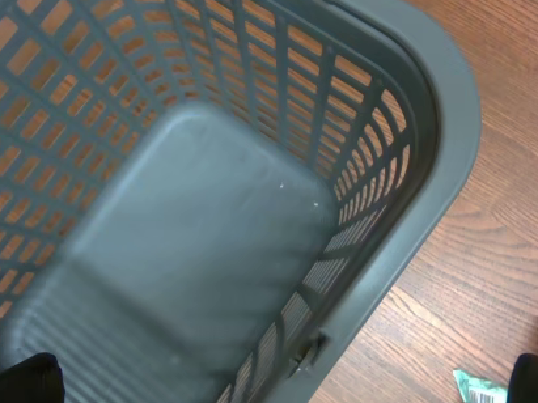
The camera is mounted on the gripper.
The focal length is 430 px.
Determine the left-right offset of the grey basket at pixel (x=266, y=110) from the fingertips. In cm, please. 1.1 left
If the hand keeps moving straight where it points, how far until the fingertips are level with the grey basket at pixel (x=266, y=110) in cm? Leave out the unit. 33.5
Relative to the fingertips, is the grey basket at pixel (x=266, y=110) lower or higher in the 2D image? higher
